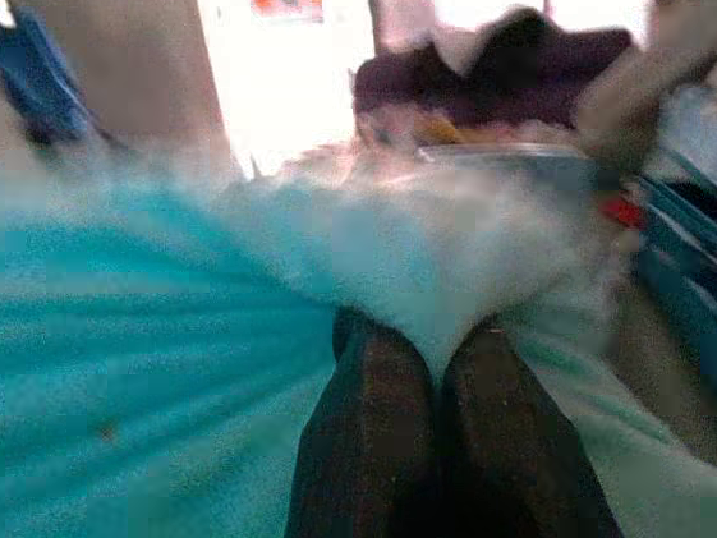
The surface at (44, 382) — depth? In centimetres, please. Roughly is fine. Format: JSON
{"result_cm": 9}
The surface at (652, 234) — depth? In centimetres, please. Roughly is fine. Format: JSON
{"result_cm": 87}
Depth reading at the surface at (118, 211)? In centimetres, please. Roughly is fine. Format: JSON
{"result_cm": 11}
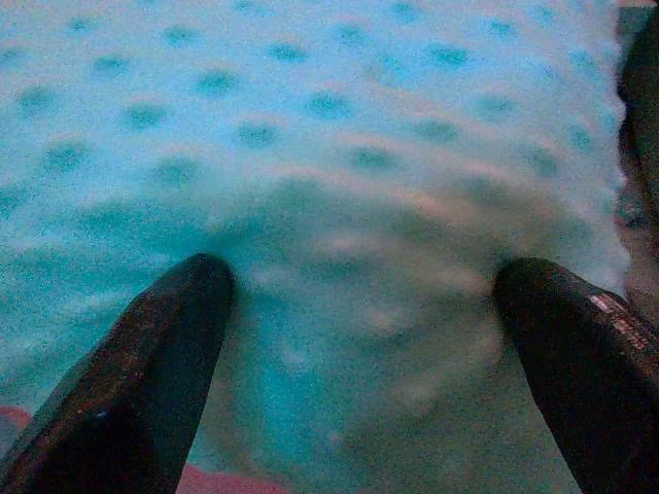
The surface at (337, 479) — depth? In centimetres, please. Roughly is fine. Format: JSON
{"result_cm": 10}
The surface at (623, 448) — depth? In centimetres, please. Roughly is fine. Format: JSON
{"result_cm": 6}
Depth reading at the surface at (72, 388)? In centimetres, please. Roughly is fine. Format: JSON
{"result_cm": 6}
